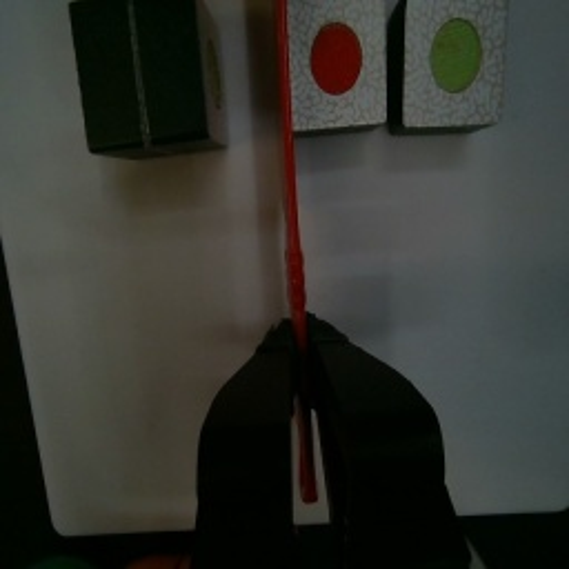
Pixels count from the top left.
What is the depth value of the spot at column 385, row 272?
158 millimeters

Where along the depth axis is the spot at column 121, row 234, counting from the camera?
160 millimeters

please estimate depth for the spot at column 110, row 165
155 millimeters

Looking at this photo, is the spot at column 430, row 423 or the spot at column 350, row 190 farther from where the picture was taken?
the spot at column 350, row 190

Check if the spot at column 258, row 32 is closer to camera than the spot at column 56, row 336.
yes

